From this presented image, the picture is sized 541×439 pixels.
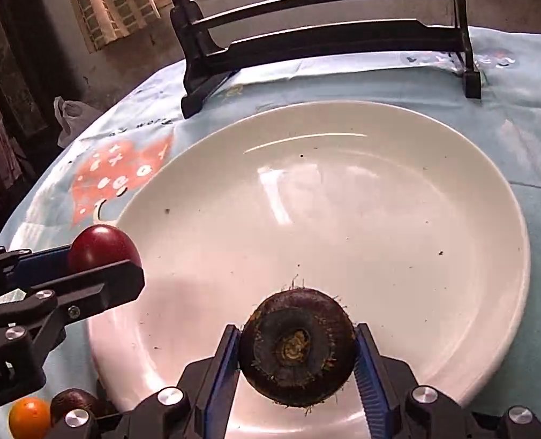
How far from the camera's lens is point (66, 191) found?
1.184 feet

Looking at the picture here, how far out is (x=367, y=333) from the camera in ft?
0.340

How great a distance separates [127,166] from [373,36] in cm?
32.1

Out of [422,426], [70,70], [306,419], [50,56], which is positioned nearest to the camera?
[422,426]

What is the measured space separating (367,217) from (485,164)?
0.081 meters

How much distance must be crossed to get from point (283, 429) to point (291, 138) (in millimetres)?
214

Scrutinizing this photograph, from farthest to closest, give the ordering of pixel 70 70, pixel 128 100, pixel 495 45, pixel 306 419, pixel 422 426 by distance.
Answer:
pixel 70 70 > pixel 128 100 > pixel 495 45 > pixel 306 419 > pixel 422 426

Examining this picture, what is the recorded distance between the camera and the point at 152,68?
1.195 meters

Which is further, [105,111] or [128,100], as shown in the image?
[105,111]

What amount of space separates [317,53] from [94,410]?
0.420 metres

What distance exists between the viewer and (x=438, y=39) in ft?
0.991

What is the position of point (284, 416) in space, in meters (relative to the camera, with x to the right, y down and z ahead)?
(0.005, 0.086, 0.126)

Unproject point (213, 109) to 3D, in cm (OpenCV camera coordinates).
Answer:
(-7.1, -13.4, 38.3)

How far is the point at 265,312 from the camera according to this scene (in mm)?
115

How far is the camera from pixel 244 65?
1.360 feet

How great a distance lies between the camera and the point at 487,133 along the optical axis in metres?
0.229

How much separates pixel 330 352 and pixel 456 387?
0.167 feet

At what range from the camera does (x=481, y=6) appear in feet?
2.124

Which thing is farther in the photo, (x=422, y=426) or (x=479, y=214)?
(x=479, y=214)

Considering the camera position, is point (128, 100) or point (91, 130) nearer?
point (91, 130)

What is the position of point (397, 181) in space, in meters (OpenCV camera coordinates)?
(0.084, -0.026, 0.208)

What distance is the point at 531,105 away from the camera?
230 millimetres

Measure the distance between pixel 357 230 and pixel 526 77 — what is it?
306mm
